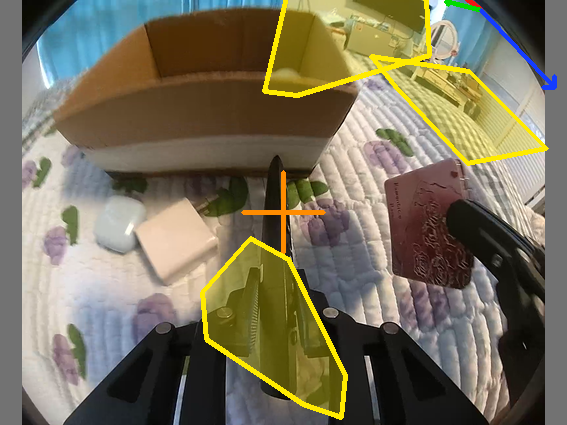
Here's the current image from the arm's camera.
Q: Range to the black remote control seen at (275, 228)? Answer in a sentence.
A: It's 4.5 inches away.
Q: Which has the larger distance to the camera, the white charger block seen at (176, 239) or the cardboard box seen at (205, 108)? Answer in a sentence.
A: That's the white charger block.
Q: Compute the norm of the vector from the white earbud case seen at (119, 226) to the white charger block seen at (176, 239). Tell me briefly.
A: approx 2.3 inches
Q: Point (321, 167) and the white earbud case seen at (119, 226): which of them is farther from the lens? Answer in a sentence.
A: Point (321, 167) is more distant.
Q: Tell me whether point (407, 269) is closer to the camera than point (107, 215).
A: Yes.
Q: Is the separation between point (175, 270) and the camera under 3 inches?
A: No.
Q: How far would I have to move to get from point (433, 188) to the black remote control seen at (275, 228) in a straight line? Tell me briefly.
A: Roughly 3.7 inches in a straight line.
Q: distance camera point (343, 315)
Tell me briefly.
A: Around 2.9 inches.
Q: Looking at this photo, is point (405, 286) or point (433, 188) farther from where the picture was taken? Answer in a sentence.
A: Point (405, 286) sits farther back.
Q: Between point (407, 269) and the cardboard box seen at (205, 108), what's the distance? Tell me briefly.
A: Best guess: 6.1 inches.
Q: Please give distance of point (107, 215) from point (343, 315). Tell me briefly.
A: ~7.4 inches
